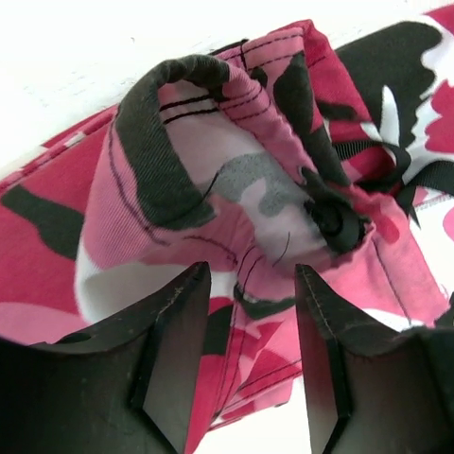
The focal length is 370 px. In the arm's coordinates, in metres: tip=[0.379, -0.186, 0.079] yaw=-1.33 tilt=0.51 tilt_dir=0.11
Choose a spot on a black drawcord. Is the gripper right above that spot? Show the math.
Black drawcord: pixel (403, 163)
Where the gripper would land: (248, 237)
Gap right in the image ≈ 0.071 m
Gap up in the image ≈ 0.037 m
Image right, in the arm's axes = (cos(yaw), sin(yaw)) = (cos(-1.33), sin(-1.33)) = (0.238, -0.971)
Image up, in the arm's axes = (-sin(yaw), cos(yaw)) = (0.971, 0.238)
Move = gap right × image right + gap up × image up = 0.071 × (0.238, -0.971) + 0.037 × (0.971, 0.238) = (0.053, -0.060) m
New position = tip + move = (0.379, -0.186) + (0.053, -0.060) = (0.432, -0.246) m
Length of the move = √(0.053² + (-0.060)²) = 0.080 m
Lined up (within 0.02 m)? 0.080 ≥ 0.02, so no
